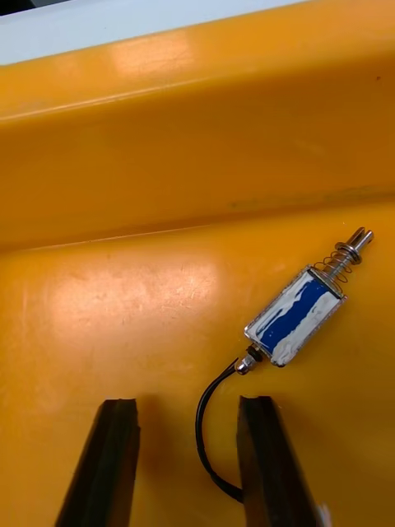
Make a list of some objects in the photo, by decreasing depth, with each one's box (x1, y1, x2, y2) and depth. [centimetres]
blue metal solenoid: [235, 227, 374, 375]; 10.0 cm
yellow plastic tray: [0, 0, 395, 527]; 9.9 cm

